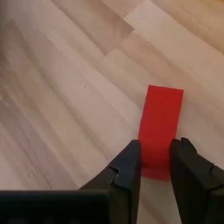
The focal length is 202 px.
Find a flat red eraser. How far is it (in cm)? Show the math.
Pixel: (159, 131)
Endpoints: (150, 178), (165, 87)
Size in the image = sqrt((165 - 150)^2 + (178 - 87)^2) = 92 px
Real size ≈ 5.0 cm
Distance = focal length * real size / size in the image = 202 * 5.0 / 92 = 11.0 cm
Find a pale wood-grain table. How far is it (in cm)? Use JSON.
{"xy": [65, 112], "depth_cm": 12.4}
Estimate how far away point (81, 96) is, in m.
0.125
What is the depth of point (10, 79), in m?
0.136
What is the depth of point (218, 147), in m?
0.106
